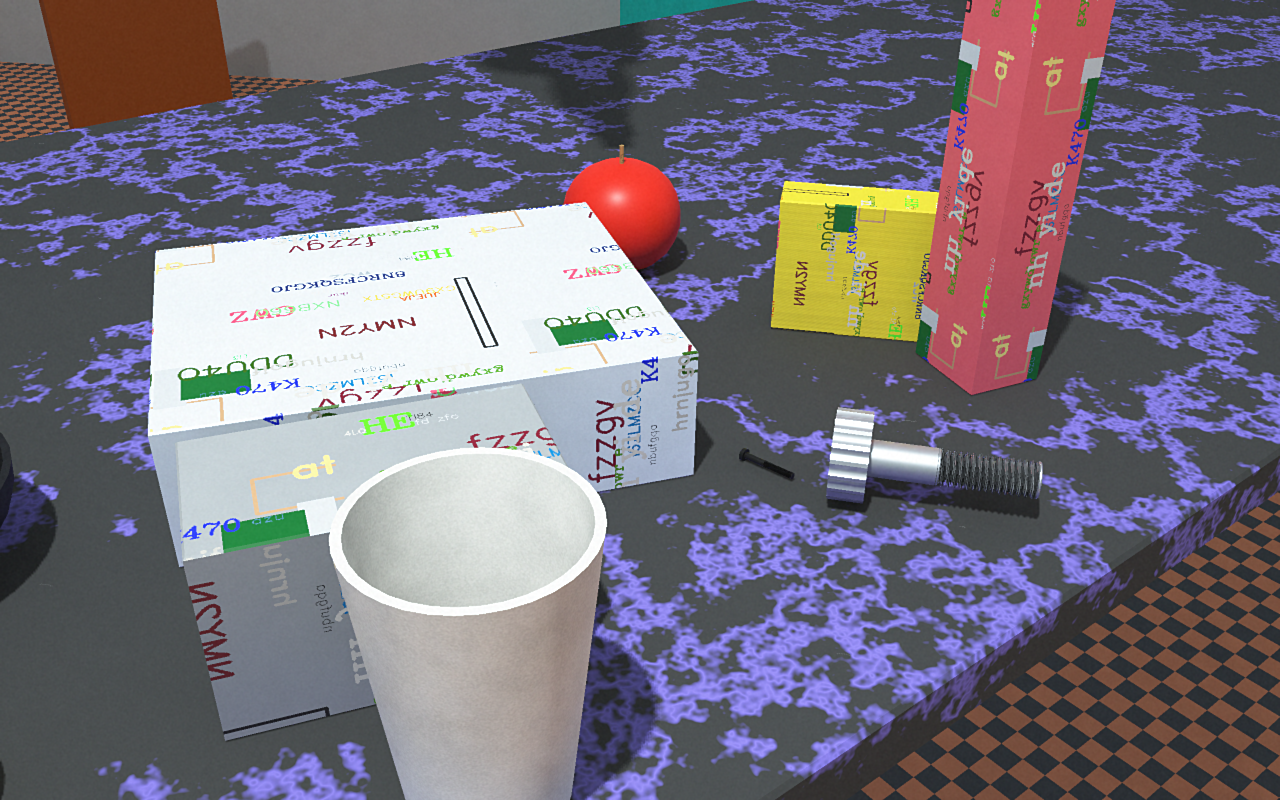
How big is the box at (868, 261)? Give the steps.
Physical size: about 7.5 cm
Endpoints: (776, 253), (927, 267)
Apparent size = sqrt((927 - 776)^2 + (267 - 253)^2) = 152 px
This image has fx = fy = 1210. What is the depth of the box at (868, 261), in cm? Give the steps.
Depth = focal length * physical size / apparent size = 1210 * 7.5 / 152 = 59.7 cm
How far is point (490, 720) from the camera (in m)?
0.317
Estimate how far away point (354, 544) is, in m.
0.331
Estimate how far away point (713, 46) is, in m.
1.112
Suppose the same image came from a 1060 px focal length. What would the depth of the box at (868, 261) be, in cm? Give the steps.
Depth = focal length * physical size / apparent size = 1060 * 7.5 / 152 = 52.3 cm
